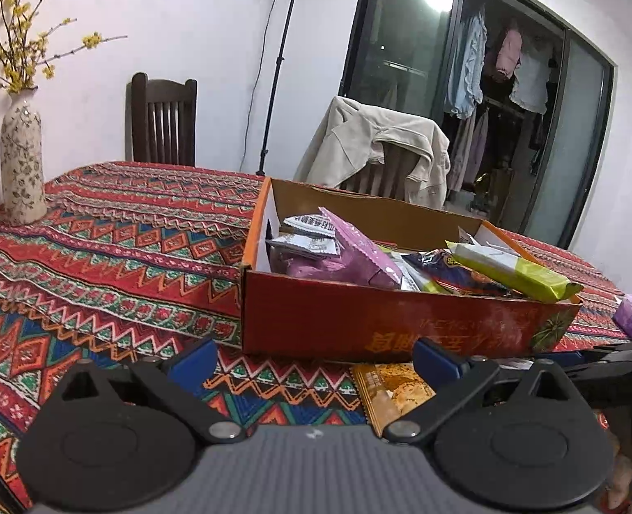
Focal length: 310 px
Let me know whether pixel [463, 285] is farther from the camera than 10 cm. Yes.
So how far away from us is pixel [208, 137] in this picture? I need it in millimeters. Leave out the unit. 1230
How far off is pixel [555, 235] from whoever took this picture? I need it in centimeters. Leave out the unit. 214.2
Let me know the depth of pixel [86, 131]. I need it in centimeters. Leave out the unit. 50.5
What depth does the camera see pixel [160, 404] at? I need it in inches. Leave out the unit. 2.7
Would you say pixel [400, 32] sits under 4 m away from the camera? Yes.
